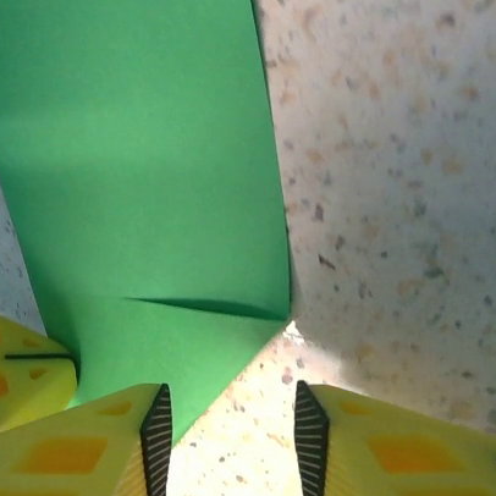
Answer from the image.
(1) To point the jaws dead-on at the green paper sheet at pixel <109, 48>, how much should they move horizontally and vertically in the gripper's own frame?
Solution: Left: 3.2 cm, then up: 6.0 cm
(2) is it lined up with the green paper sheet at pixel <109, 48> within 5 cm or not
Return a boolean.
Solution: False
